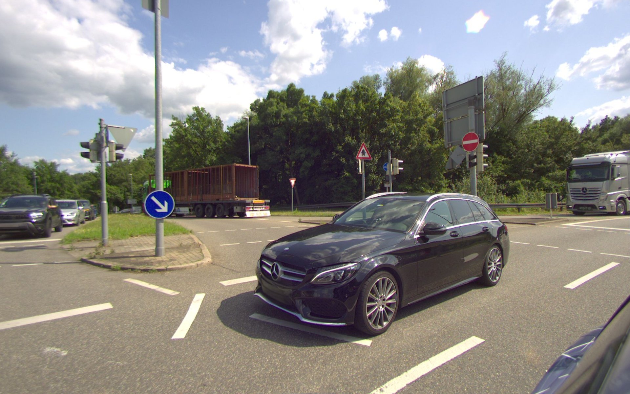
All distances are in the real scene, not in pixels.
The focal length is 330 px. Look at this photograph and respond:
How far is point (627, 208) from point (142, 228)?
2670cm

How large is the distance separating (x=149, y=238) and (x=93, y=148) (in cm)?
330

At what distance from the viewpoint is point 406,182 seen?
35792mm

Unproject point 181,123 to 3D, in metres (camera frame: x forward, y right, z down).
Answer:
(36.27, -14.39, -7.48)

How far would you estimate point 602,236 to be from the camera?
10.3m

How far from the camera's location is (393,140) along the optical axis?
2969cm

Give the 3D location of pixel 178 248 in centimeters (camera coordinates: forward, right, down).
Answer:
(786, -318, 128)

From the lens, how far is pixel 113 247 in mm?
9268

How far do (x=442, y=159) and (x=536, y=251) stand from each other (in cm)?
2187

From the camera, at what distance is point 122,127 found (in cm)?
984

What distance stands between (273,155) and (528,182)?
2708 cm

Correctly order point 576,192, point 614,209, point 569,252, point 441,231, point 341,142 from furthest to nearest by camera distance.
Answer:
point 341,142
point 576,192
point 614,209
point 569,252
point 441,231

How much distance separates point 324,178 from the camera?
3221 centimetres

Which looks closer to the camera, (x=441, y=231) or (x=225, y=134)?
(x=441, y=231)

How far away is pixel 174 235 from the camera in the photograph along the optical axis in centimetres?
1181

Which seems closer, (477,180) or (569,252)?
(569,252)

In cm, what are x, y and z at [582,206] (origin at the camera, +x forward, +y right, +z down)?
(2071, 1728, 81)

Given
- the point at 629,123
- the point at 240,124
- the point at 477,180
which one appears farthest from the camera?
the point at 629,123

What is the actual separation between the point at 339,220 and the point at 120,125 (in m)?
8.07

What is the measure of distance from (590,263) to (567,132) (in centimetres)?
3896

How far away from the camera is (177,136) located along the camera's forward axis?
110ft

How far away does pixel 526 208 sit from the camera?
24.3 metres

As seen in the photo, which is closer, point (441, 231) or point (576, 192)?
point (441, 231)
